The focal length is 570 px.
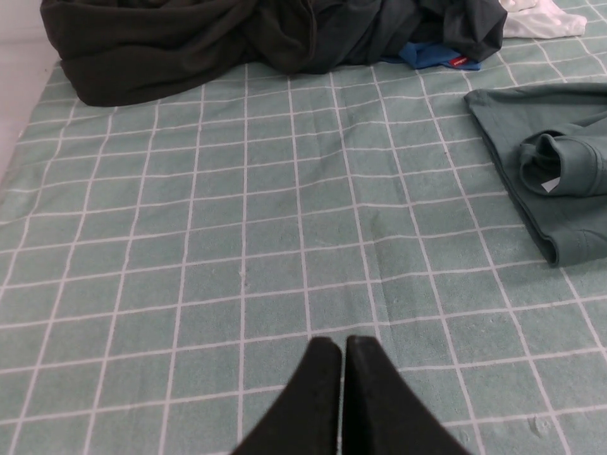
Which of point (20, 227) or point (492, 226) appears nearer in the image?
point (492, 226)

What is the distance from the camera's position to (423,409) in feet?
0.27

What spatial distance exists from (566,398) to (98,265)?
36.1 cm

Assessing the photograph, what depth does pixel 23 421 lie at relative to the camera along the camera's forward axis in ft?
1.25

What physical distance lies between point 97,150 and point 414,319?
0.37 meters

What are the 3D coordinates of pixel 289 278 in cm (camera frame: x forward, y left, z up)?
(44.2, 1.1, -3.9)

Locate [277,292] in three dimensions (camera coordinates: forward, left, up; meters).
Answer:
(0.434, 0.019, -0.049)

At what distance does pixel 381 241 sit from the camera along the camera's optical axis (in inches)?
17.99

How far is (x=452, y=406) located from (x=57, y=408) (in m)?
0.26

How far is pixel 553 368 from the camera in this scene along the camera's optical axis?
0.36 m

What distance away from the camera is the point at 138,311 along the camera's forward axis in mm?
436

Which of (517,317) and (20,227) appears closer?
(517,317)

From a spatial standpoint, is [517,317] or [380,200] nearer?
[517,317]

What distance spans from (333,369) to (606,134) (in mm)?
469

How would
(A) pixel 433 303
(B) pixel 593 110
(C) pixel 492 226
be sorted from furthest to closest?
(B) pixel 593 110
(C) pixel 492 226
(A) pixel 433 303

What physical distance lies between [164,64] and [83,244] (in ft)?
0.75

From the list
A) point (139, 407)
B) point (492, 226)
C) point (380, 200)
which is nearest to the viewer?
point (139, 407)

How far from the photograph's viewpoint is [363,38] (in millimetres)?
630

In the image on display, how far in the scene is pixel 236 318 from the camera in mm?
420

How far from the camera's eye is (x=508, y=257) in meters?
0.43

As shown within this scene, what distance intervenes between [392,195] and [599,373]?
0.22m

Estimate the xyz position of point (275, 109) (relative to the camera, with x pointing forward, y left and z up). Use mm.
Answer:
(609, 29, 126)

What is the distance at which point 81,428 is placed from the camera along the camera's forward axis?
373 millimetres
